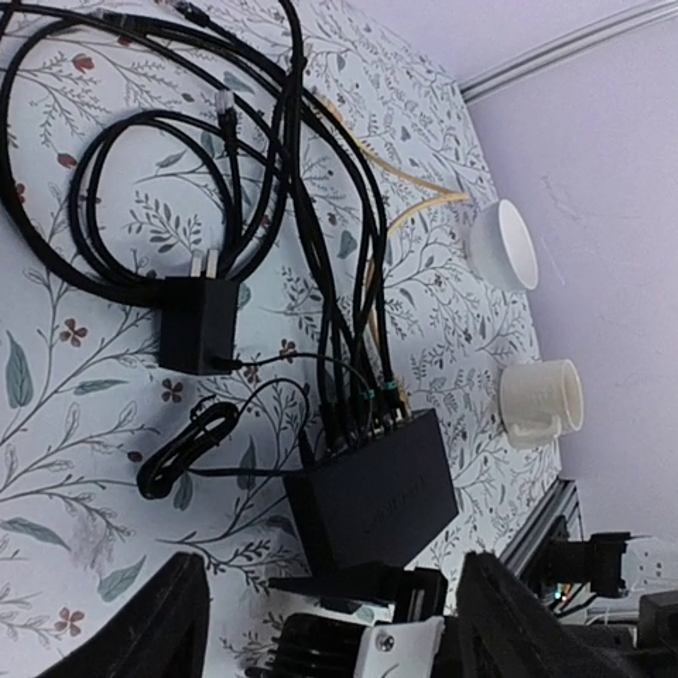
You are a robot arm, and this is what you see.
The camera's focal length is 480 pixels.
When the switch and the adapter are slid together sideways, which edge of the switch makes contact, left or right?
left
Applying a synthetic depth-of-field filter focused right near the lens, which would lose more detail, the plugs or the adapter?
the plugs
If the image were rotated 90 degrees clockwise, would the switch be below or above the adapter?
below
Suppose a radar at the camera lens pinged once. Would the echo off the adapter arrive after the echo off the plugs?
no
